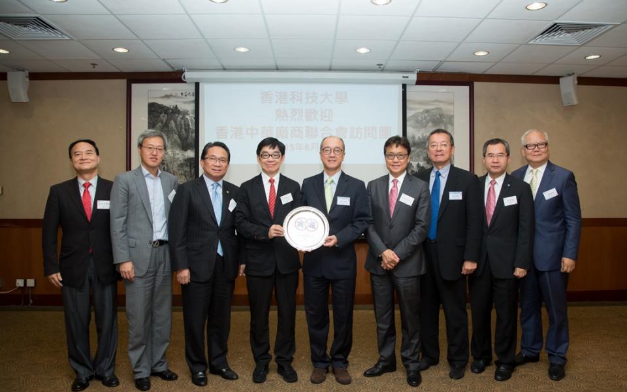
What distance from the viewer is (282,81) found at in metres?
5.66

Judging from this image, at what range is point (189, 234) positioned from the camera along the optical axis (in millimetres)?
3078

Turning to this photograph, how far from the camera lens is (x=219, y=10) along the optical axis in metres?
3.87

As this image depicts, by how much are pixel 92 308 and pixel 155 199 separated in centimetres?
333

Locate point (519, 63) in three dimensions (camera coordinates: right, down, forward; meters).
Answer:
(2.59, -1.67, 5.38)

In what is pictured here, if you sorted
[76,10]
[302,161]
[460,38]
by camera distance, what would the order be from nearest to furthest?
[76,10] < [460,38] < [302,161]

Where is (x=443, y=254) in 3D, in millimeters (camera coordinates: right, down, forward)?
(948, 428, 3135)

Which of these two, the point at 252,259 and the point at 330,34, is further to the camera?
the point at 330,34

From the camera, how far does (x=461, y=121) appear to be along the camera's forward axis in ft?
19.2

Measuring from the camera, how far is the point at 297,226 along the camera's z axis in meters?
2.93

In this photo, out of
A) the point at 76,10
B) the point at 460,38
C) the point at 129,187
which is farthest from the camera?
the point at 460,38

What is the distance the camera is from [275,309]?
5598mm

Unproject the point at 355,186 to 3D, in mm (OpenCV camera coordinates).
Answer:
(306, -69, 3117)

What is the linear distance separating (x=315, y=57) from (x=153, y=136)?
270 cm

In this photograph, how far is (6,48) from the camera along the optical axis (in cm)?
483

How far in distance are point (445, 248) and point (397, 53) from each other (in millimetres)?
2809

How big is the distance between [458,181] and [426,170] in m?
0.32

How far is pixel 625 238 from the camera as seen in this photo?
5977 mm

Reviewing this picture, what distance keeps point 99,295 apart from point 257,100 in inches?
133

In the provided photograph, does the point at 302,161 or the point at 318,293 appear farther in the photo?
the point at 302,161

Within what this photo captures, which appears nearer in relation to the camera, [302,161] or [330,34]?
[330,34]

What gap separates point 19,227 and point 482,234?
19.1 ft

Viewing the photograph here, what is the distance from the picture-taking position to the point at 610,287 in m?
5.93
